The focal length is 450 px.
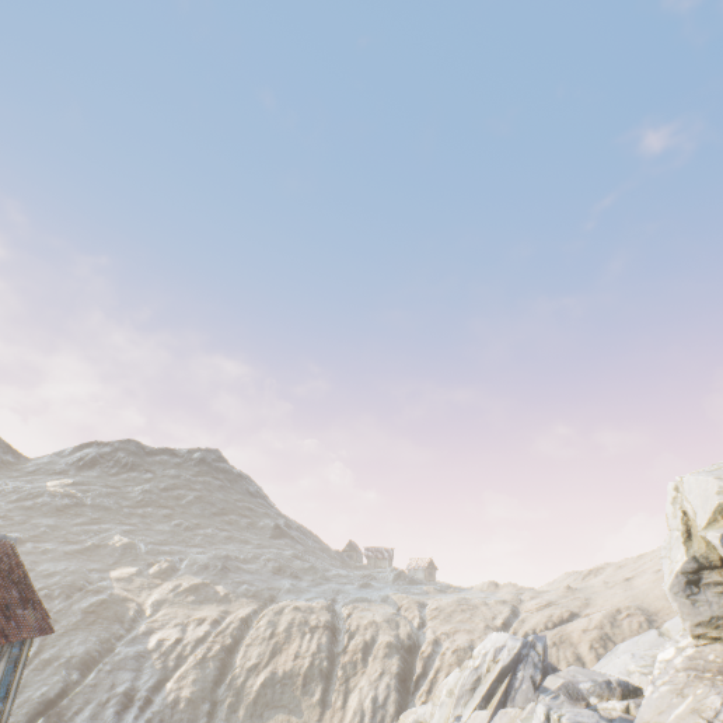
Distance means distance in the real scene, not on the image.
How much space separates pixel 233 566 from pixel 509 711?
48459 mm

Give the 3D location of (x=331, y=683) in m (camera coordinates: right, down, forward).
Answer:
(-2.69, 27.62, 36.67)

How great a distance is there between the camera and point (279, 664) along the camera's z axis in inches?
1491

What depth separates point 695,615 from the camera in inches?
871

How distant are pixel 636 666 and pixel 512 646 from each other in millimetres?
7148

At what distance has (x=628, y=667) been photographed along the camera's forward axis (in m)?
27.4

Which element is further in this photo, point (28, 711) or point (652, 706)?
point (28, 711)

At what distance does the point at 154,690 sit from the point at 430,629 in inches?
1053

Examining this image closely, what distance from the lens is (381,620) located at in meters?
47.1

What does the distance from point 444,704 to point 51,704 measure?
91.8ft

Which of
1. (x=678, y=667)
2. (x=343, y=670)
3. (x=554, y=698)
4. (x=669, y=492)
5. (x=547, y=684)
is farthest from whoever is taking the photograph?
(x=343, y=670)

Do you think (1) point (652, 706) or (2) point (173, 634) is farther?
(2) point (173, 634)

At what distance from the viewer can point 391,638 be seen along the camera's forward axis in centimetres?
4250

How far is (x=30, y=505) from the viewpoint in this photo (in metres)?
71.0

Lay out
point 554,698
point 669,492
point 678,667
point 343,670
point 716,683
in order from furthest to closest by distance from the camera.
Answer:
point 343,670 > point 669,492 > point 554,698 > point 678,667 > point 716,683

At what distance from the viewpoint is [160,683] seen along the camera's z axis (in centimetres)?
3389

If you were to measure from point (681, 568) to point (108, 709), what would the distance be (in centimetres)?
3789

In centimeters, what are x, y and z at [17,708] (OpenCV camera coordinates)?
(-2401, 2426, 2877)

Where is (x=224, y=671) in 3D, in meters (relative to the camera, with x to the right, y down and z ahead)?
(-12.03, 27.26, 37.12)

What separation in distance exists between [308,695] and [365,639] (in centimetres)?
866

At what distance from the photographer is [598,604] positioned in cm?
4755

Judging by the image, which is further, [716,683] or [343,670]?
[343,670]

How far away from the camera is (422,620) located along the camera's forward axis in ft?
163
